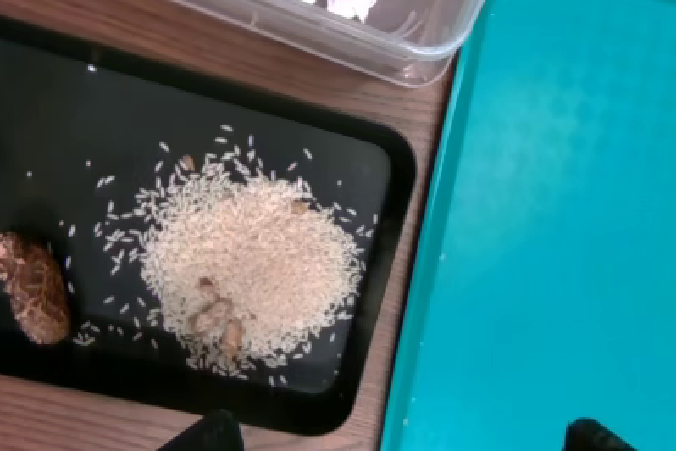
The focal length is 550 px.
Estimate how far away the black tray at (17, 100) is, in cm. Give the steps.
Actual size ≈ 19.8 cm
Edges: (81, 387), (165, 64)
Size in pixels = sqrt((165 - 81)^2 + (387 - 64)^2) = 334 px
Depth = focal length * actual size / size in pixels = 550 * 19.8 / 334 = 32.6 cm
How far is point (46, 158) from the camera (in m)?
0.318
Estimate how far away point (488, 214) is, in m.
0.357
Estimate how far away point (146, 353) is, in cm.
34.0
